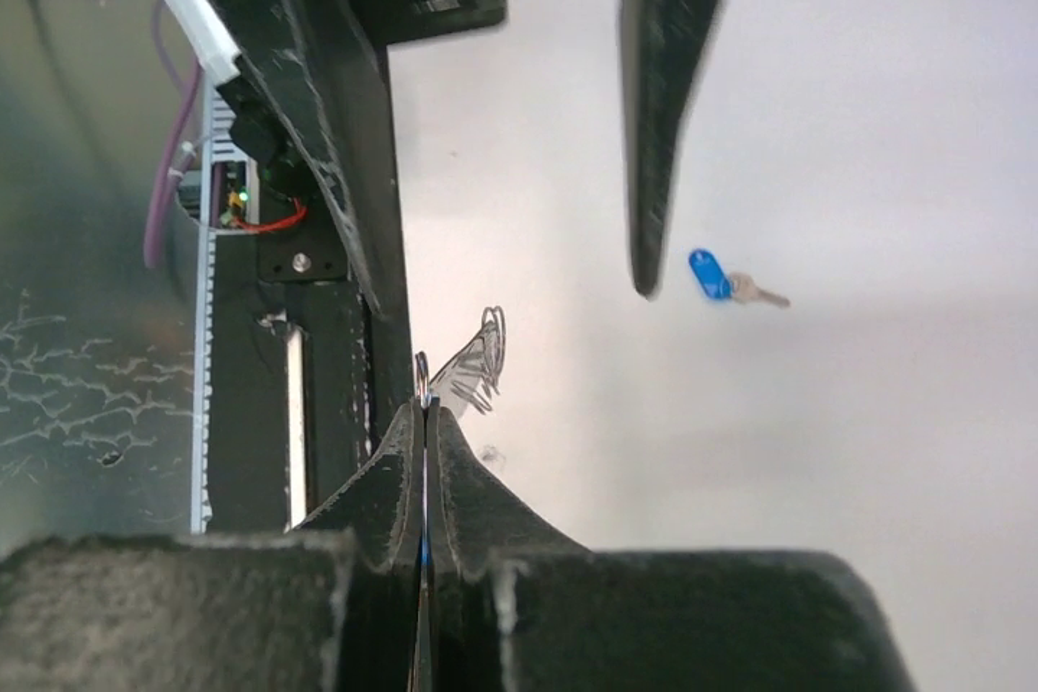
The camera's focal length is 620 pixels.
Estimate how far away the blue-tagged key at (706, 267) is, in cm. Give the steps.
Real span: about 4.9 cm
Opposite edges: (696, 249), (725, 301)
Apparent span = sqrt((725 - 696)^2 + (301 - 249)^2) = 60 px
Distance = focal length * real span / apparent span = 620 * 4.9 / 60 = 50.6 cm
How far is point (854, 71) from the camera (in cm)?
59.6
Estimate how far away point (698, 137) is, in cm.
56.2
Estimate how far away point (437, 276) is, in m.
0.508
